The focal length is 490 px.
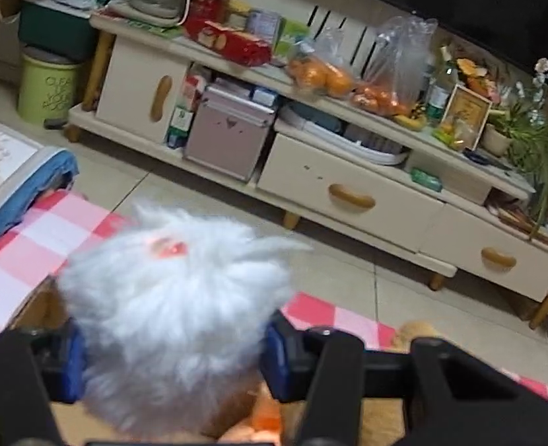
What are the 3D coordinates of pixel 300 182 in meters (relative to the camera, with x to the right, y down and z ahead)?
(0.073, -0.108, 1.333)

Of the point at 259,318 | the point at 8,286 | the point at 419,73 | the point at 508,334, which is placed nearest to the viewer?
the point at 259,318

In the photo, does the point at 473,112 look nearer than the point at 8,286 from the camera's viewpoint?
No

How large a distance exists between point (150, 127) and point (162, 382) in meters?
1.295

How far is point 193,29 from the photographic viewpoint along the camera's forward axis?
124.3 cm

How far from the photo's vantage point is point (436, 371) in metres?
0.090

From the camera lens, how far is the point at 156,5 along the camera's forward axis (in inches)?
49.21

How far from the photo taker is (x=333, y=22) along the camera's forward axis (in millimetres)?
1408

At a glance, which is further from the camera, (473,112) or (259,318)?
(473,112)

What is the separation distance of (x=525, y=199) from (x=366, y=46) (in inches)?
26.81

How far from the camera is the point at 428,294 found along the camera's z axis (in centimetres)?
142.4

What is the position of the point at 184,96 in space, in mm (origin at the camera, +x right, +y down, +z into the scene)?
(-236, -342, 1281)

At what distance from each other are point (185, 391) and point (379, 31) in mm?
1370

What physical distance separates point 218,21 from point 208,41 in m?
0.138

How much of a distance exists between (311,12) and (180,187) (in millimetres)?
664

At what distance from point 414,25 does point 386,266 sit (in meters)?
0.698

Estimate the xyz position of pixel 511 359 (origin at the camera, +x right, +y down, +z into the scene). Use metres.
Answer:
(0.724, 0.408, 1.314)

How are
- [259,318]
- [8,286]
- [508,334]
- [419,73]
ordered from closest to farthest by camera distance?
[259,318], [8,286], [419,73], [508,334]

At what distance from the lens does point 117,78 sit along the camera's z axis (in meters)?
1.280

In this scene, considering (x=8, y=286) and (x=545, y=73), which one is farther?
(x=545, y=73)

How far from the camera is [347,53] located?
1446 mm

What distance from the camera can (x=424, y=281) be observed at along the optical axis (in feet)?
4.835

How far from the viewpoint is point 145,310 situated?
11.5cm
